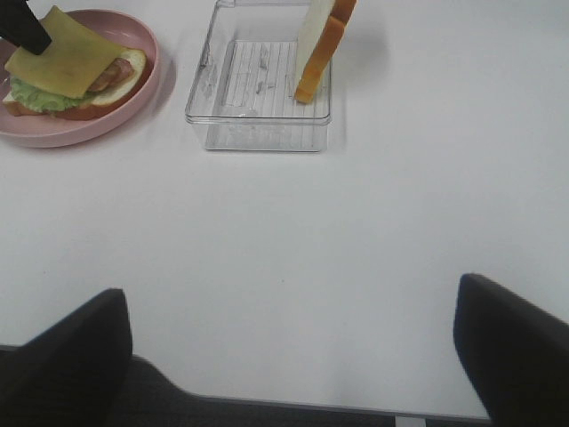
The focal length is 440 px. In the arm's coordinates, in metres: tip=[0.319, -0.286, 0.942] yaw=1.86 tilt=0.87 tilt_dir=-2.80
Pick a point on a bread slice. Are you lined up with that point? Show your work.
Bread slice: at (321, 33)
Spot straight below the gripper: (295, 392)
Gap right in the image ≈ 0.028 m
Gap up in the image ≈ 0.283 m
Image right, in the arm's axes = (cos(yaw), sin(yaw)) = (cos(1.86), sin(1.86)) = (-0.285, 0.958)
Image up, in the arm's axes = (-sin(yaw), cos(yaw)) = (-0.958, -0.285)
Move = gap right × image right + gap up × image up = 0.028 × (-0.285, 0.958) + 0.283 × (-0.958, -0.285) = (-0.279, -0.054) m
Goal = tip + move = (0.319, -0.286) + (-0.279, -0.054) = (0.040, -0.340) m
Length of the move = √((-0.279)² + (-0.054)²) = 0.284 m
Lined up (within 0.02 m)? 0.284 ≥ 0.02, so no
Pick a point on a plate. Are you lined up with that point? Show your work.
Plate: at (28, 131)
Spot straight below the gripper: (295, 392)
Gap right in the image ≈ -0.263 m
Gap up in the image ≈ 0.247 m
Image right, in the arm's axes = (cos(yaw), sin(yaw)) = (cos(1.86), sin(1.86)) = (-0.285, 0.958)
Image up, in the arm's axes = (-sin(yaw), cos(yaw)) = (-0.958, -0.285)
Move = gap right × image right + gap up × image up = -0.263 × (-0.285, 0.958) + 0.247 × (-0.958, -0.285) = (-0.162, -0.322) m
Goal = tip + move = (0.319, -0.286) + (-0.162, -0.322) = (0.157, -0.608) m
Length of the move = √((-0.162)² + (-0.322)²) = 0.360 m
Lined up (within 0.02 m)? 0.360 ≥ 0.02, so no
